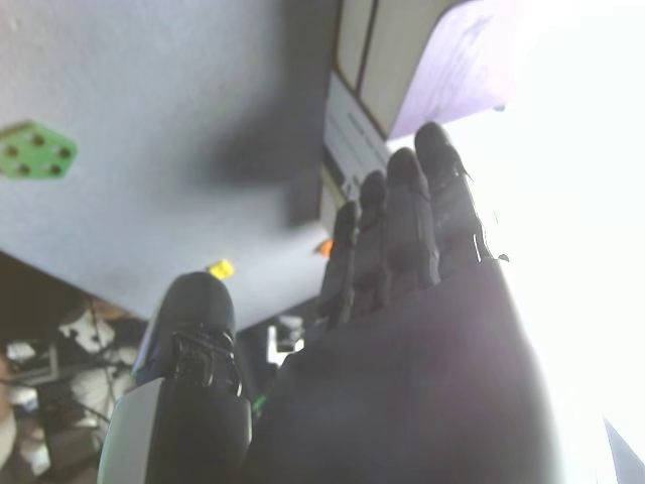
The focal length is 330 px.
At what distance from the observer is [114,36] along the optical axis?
20.5 centimetres

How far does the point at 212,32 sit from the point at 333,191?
232mm

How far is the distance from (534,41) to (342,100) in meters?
0.158

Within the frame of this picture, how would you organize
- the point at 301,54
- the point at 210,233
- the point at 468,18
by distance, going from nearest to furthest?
the point at 468,18, the point at 301,54, the point at 210,233

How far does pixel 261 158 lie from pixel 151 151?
109 millimetres

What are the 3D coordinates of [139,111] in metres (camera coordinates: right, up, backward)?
(-0.159, 0.113, -0.255)

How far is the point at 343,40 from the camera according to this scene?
269mm

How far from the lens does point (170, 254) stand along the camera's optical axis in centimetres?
43.9

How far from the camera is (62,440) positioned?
1637 mm

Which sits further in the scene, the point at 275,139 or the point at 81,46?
the point at 275,139

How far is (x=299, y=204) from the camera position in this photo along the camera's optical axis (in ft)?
1.593

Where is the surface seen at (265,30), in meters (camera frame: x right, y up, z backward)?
(-0.060, 0.170, -0.248)

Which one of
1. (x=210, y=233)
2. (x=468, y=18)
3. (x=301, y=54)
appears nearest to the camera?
(x=468, y=18)

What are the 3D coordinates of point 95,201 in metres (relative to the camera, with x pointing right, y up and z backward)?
(-0.233, 0.053, -0.308)

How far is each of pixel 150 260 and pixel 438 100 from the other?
15.36 inches

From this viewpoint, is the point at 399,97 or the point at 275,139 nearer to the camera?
the point at 399,97

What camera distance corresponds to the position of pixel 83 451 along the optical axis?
5.423ft

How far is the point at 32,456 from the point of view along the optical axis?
1581mm

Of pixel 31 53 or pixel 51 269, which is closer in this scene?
pixel 31 53

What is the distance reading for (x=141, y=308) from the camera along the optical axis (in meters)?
0.529

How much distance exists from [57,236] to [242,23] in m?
0.269

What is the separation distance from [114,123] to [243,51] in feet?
0.374

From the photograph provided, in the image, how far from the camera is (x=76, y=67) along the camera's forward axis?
0.685 ft
